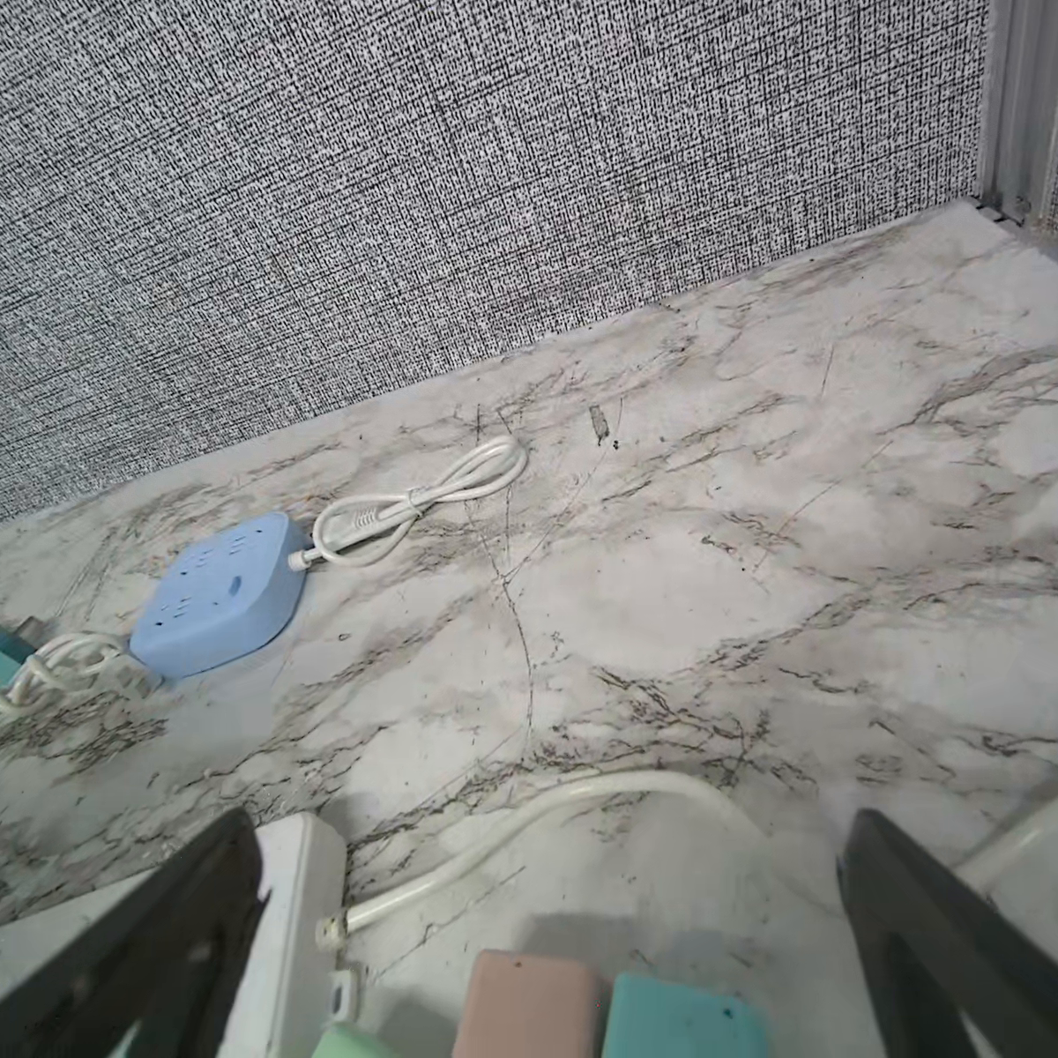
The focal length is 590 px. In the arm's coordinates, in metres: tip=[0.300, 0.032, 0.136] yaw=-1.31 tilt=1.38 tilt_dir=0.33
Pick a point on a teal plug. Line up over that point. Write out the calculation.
Teal plug: pixel (688, 1017)
Spot straight below the gripper: (696, 1034)
Gap right in the picture ≈ -0.002 m
Gap up in the picture ≈ 0.004 m
Picture right, in the arm's axes = (cos(yaw), sin(yaw)) = (cos(-1.31), sin(-1.31)) = (0.258, -0.966)
Picture up, in the arm's axes = (-sin(yaw), cos(yaw)) = (0.966, 0.258)
Move = gap right × picture right + gap up × picture up = -0.002 × (0.258, -0.966) + 0.004 × (0.966, 0.258) = (0.003, 0.003) m
Target = tip + move = (0.300, 0.032) + (0.003, 0.003) = (0.303, 0.035) m
Length of the move = √(0.003² + 0.003²) = 0.004 m
Lined up to begin with (within 0.02 m)? 0.004 < 0.02, so yes
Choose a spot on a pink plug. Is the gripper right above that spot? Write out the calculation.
Pink plug: pixel (532, 1003)
Spot straight below the gripper: (696, 1034)
Gap right in the picture ≈ -0.047 m
Gap up in the picture ≈ 0.009 m
Picture right, in the arm's axes = (cos(yaw), sin(yaw)) = (cos(-1.31), sin(-1.31)) = (0.258, -0.966)
Picture up, in the arm's axes = (-sin(yaw), cos(yaw)) = (0.966, 0.258)
Move = gap right × picture right + gap up × picture up = -0.047 × (0.258, -0.966) + 0.009 × (0.966, 0.258) = (-0.003, 0.048) m
Target = tip + move = (0.300, 0.032) + (-0.003, 0.048) = (0.297, 0.080) m
Length of the move = √((-0.003)² + 0.048²) = 0.048 m
Lined up (within 0.02 m)? 0.048 ≥ 0.02, so no
